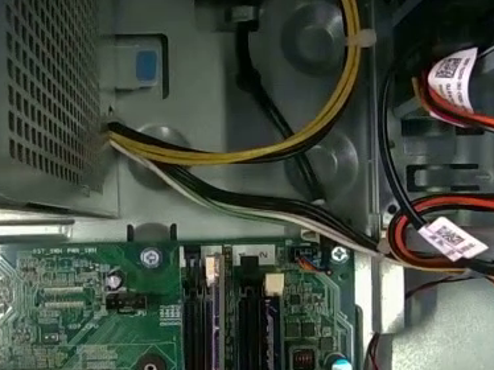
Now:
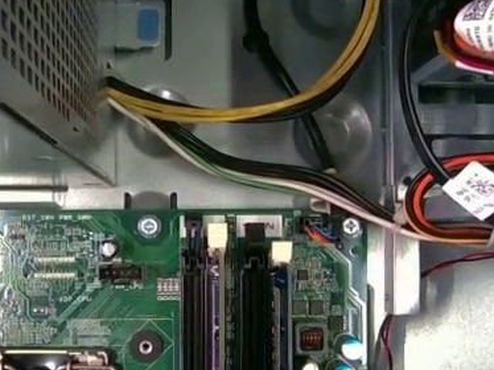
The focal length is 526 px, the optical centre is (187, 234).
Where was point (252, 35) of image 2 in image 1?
[245, 75]
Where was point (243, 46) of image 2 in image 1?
[237, 85]
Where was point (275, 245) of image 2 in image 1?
[268, 276]
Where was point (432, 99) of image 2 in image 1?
[414, 132]
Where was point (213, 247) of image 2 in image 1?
[211, 278]
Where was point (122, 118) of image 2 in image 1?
[123, 156]
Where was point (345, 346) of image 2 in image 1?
[335, 366]
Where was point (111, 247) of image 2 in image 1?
[116, 280]
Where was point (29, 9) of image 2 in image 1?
[45, 107]
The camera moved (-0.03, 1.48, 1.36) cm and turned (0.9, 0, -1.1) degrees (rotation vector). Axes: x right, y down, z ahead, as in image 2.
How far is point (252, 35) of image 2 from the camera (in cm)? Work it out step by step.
Match in image 1: (245, 75)
Lens distortion: small
With the camera's turn undone = (245, 75) rotated by (-0.9, 0, 1.1) degrees = (248, 85)
Shift in y = 85 - 35 = 50 px
Pixels from centre = 85 - 234 = -149 px
Depth = (focal length · move down - pixels from centre · move ahead) / shift = (526 · 1.48 - (-149) · 1.36) / 50 = (778.48 - (-202.64)) / 50 = 981.12 / 50 = 19.6 cm
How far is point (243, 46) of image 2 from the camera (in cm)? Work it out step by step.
Match in image 1: (237, 85)
Lens distortion: small
With the camera's turn undone = (237, 85) rotated by (-0.9, 0, 1.1) degrees = (240, 95)
Shift in y = 95 - 46 = 49 px
Pixels from centre = 95 - 234 = -139 px
Depth = (focal length · move down - pixels from centre · move ahead) / shift = (526 · 1.48 - (-139) · 1.36) / 49 = (778.48 - (-189.04)) / 49 = 967.52 / 49 = 19.7 cm
